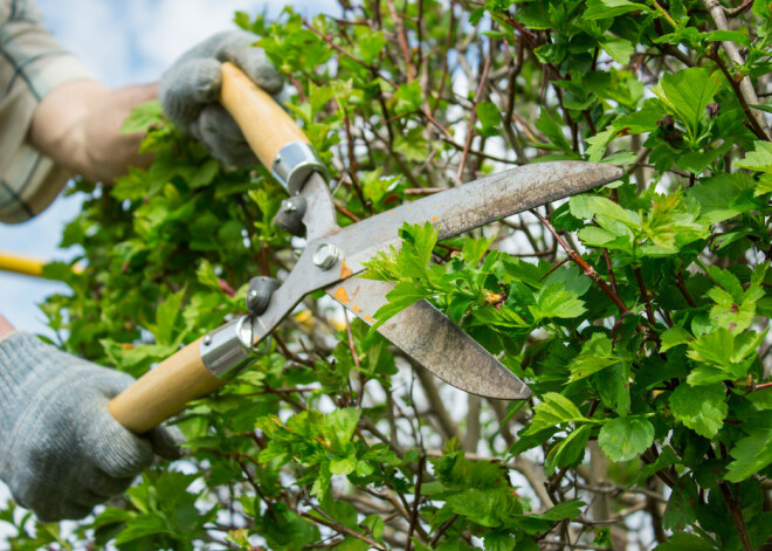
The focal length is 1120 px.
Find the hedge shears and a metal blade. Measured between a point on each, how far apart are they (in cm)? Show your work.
Hedge shears: pixel (347, 267), depth ≈ 91.0 cm
Metal blade: pixel (473, 205), depth ≈ 83.7 cm
Gap across the image ≈ 10.7 cm
Depth gap = 91.0 - 83.7 = 7.3 cm
Total distance = √(gap across the image² + depth gap²) = √(10.7² + 7.3²) = 13.0 cm
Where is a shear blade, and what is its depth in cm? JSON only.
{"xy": [433, 341], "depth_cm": 82.6}
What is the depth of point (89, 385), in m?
1.122
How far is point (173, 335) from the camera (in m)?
1.174
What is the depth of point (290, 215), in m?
1.003
